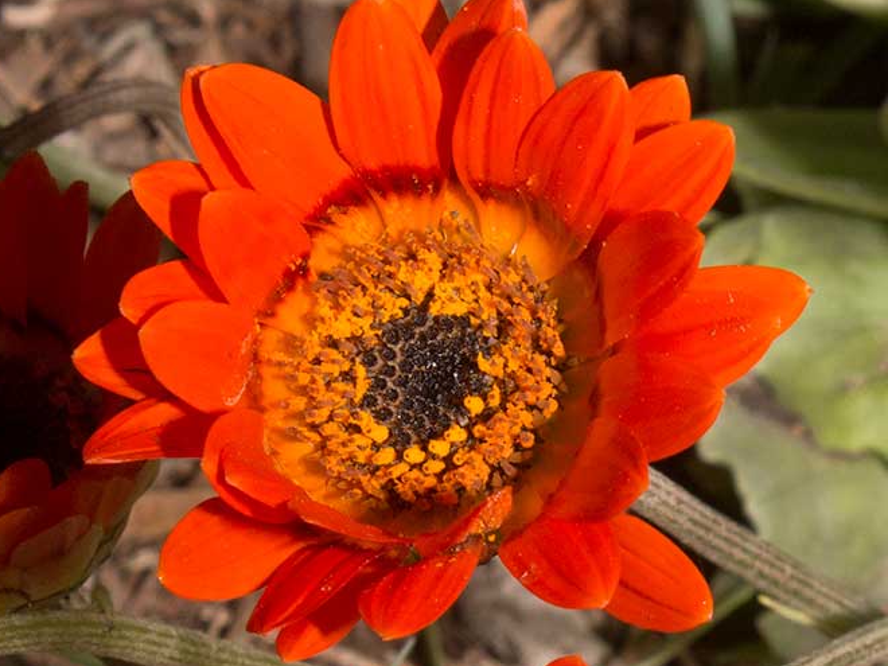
Question: Depth to the point at (x=654, y=358), please. Answer in a sentence.
Answer: The distance from the camera to the point at (x=654, y=358) is 22.7 cm.

Question: Camera-wise, the green stem at (x=752, y=557) or the point at (x=846, y=400), which is closer? Answer in a sentence.
Answer: Between the green stem at (x=752, y=557) and the point at (x=846, y=400), the one more in the foreground is the green stem at (x=752, y=557).

Question: How far back from the lens is the point at (x=589, y=96)? Answer in a sentence.
Answer: From where the picture was taken, the point at (x=589, y=96) is about 22.6 cm away.

Question: Find the distance between the point at (x=707, y=362) and the camera. Answer in a sentence.
Answer: In camera coordinates, the point at (x=707, y=362) has a depth of 22.4 cm.

Question: The green stem at (x=752, y=557) and the point at (x=589, y=96): distance? Answer in a sentence.
Answer: In the real scene, the green stem at (x=752, y=557) and the point at (x=589, y=96) are separated by 5.6 cm, point to point.

